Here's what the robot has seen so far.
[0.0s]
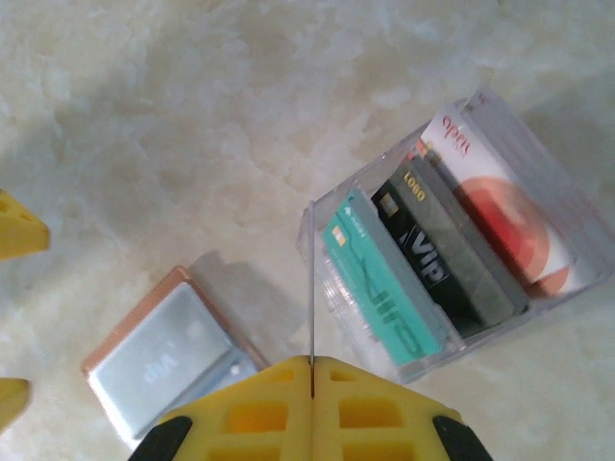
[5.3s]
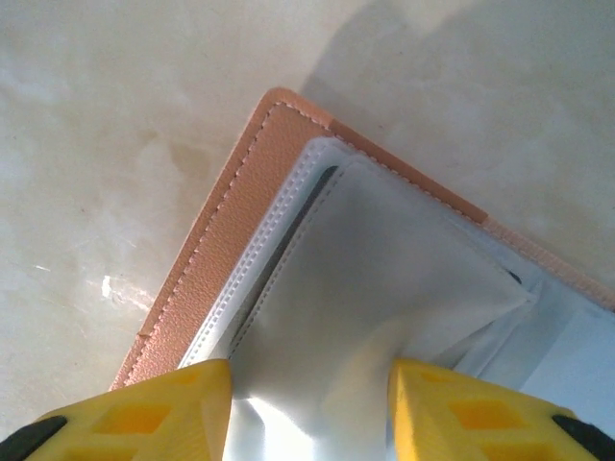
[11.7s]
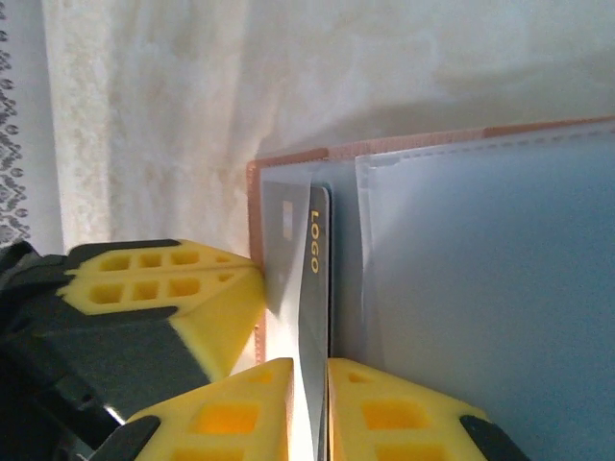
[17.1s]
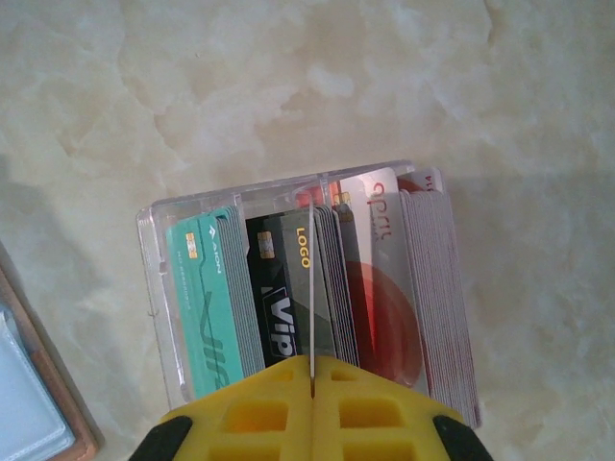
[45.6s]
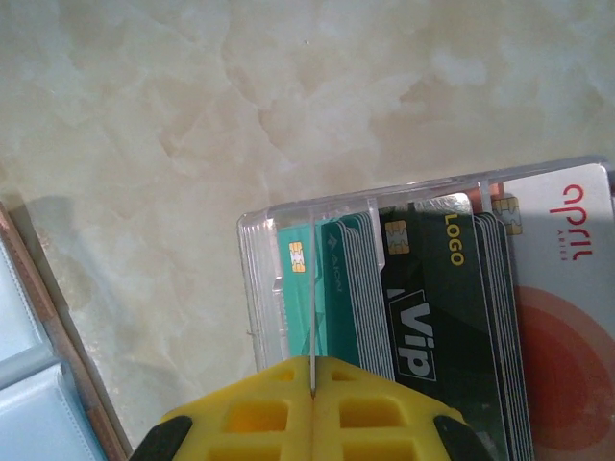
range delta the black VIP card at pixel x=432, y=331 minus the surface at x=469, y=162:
-51 millimeters.
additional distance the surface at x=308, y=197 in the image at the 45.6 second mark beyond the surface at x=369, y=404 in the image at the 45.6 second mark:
98 millimeters.
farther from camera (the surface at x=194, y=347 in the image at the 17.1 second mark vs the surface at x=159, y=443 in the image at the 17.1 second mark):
The surface at x=194, y=347 in the image at the 17.1 second mark.
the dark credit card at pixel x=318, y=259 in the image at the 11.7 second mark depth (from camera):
116 millimeters.
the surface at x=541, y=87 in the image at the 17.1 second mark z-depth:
223 millimeters.
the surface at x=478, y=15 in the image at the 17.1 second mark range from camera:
216 millimeters.
